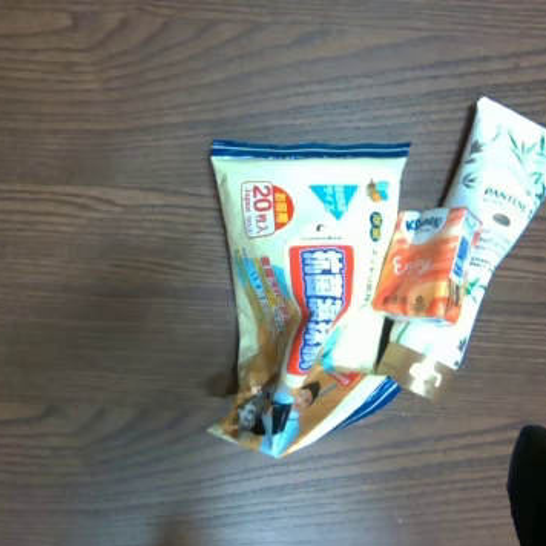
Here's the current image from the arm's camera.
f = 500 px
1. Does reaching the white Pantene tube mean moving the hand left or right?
Right.
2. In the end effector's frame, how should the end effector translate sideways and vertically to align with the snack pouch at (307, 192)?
4.5 cm to the right, 2.2 cm down.
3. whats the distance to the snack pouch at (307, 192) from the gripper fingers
25.4 cm.
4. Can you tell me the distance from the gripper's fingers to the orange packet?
26.4 cm.
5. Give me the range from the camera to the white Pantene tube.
34.2 cm.
